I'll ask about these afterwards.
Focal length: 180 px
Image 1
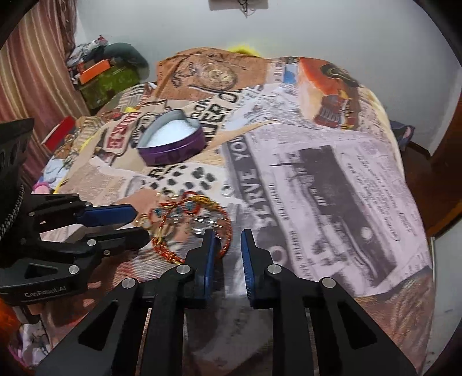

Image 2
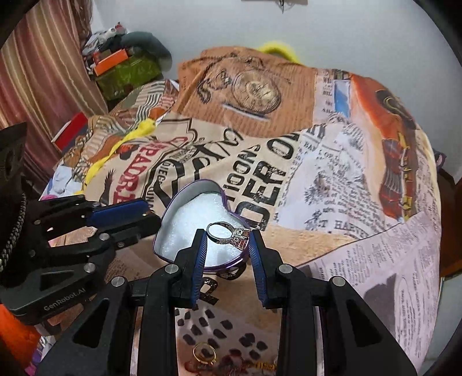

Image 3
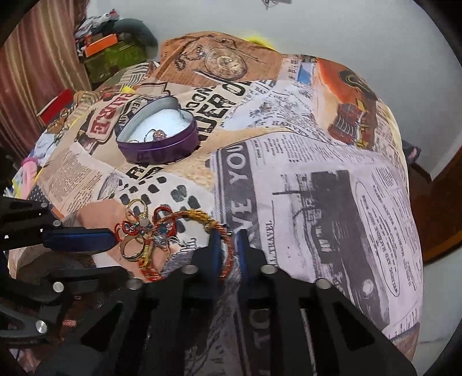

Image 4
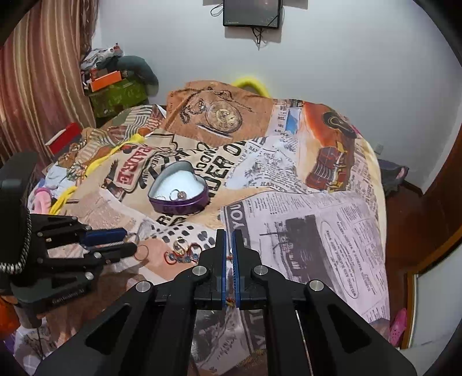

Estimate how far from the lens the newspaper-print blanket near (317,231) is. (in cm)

23.7 cm.

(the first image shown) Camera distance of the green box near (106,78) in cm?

101.7 cm.

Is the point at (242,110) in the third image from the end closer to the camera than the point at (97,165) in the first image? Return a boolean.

False

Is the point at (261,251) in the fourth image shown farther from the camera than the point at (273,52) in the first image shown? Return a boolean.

False

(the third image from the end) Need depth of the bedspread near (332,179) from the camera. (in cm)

20.3 cm.

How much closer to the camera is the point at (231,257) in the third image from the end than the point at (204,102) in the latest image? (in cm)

40.2 cm.

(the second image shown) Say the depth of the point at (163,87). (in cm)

76.7 cm.

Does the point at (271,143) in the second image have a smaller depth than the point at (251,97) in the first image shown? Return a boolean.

True

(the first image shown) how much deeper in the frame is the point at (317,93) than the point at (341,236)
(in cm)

24.3 cm.

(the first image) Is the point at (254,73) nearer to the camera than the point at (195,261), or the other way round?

The point at (195,261).

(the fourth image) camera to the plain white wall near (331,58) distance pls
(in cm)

80.5 cm.

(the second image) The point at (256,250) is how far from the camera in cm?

9.9 cm.

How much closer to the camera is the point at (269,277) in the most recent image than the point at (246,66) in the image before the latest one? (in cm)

36.9 cm.

